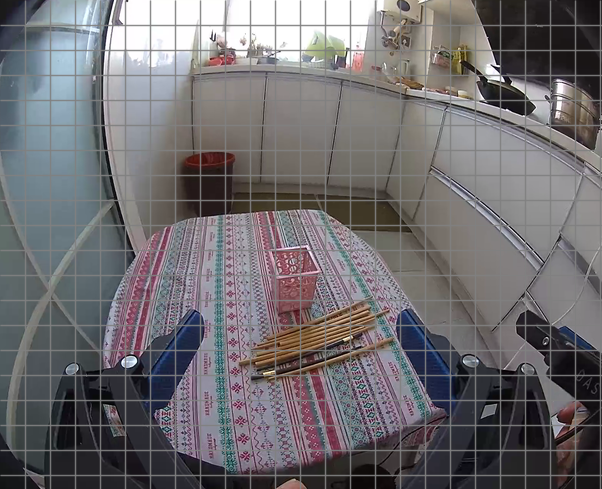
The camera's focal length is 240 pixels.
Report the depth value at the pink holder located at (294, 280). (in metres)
0.394 metres.
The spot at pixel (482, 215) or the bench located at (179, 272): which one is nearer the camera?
The bench located at (179, 272).
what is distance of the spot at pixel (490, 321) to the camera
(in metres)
0.617 metres.
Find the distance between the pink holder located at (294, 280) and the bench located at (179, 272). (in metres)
0.280 metres.
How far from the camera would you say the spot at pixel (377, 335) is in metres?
0.408 metres.
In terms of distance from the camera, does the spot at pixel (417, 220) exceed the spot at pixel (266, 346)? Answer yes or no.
Yes.
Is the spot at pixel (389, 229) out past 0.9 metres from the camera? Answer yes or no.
Yes.
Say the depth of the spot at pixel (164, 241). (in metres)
0.571 metres.
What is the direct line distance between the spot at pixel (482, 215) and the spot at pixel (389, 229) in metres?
0.588 metres.
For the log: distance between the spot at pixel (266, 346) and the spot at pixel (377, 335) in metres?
0.207 metres.
